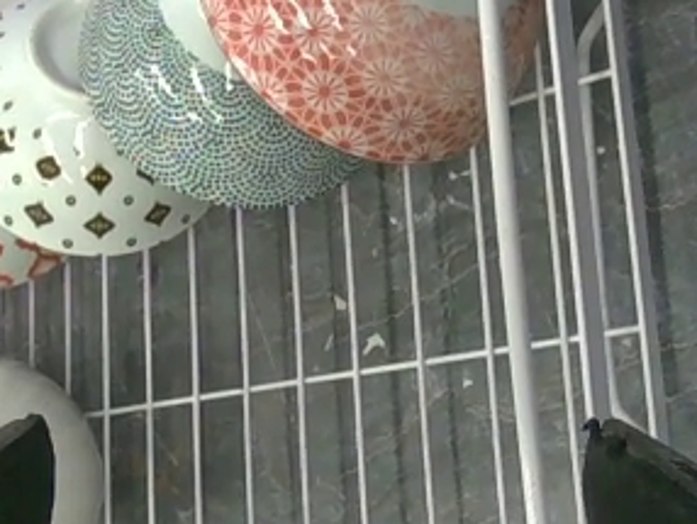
| camera range to the spot at (276, 439) | 41.7 cm. |
| Euclidean distance the spot at (388, 188) to the spot at (357, 296) | 4.7 cm. |
| the spot at (534, 430) vs the spot at (108, 32) farther | The spot at (108, 32). |
| distance from the spot at (257, 303) to the spot at (534, 430) | 24.3 cm. |
| est. distance the spot at (276, 439) to the spot at (108, 32) | 18.9 cm. |
| the spot at (388, 188) camera range | 40.7 cm. |
